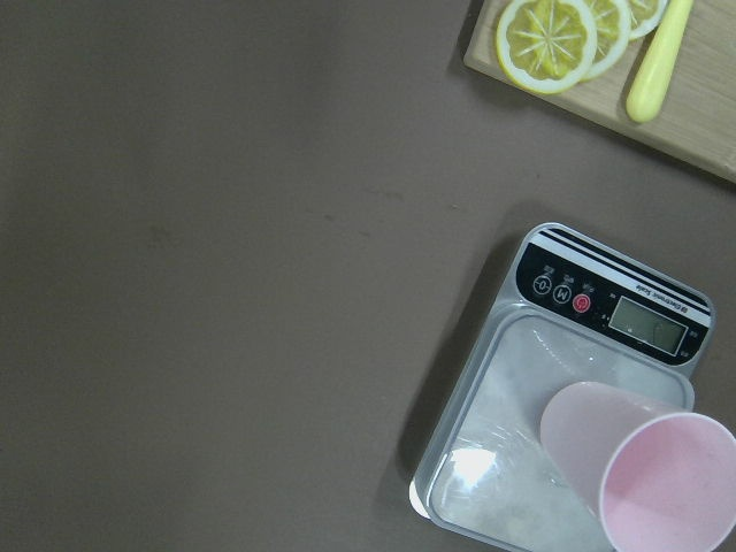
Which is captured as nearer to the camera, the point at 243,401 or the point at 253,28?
the point at 253,28

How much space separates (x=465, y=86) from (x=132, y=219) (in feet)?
0.706

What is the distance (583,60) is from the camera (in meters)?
0.308

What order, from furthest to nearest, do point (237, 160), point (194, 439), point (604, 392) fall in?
1. point (194, 439)
2. point (237, 160)
3. point (604, 392)

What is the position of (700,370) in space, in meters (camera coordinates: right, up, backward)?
(0.238, -0.066, -0.382)

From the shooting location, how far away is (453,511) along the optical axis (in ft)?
1.076

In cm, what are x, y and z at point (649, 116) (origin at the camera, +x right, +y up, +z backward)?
(17.0, 9.8, -32.3)

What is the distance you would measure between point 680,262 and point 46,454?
431 millimetres

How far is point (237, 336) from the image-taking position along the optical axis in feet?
1.093

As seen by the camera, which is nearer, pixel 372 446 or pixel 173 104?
pixel 173 104

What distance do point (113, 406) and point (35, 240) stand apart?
0.109 metres

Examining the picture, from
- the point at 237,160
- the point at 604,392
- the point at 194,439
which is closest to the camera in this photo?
the point at 604,392

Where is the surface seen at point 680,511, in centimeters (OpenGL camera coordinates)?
(16.1, -12.0, -27.4)

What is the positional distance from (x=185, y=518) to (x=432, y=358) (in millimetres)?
191

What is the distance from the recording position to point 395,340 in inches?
13.66

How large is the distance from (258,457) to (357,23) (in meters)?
0.275

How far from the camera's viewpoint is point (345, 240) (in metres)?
0.333

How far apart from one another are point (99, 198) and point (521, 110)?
0.260m

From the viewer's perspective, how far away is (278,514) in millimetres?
355

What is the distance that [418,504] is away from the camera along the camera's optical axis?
1.101ft

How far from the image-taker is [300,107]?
1.042ft

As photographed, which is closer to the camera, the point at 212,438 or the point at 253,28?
the point at 253,28

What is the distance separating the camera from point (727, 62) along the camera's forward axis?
330mm
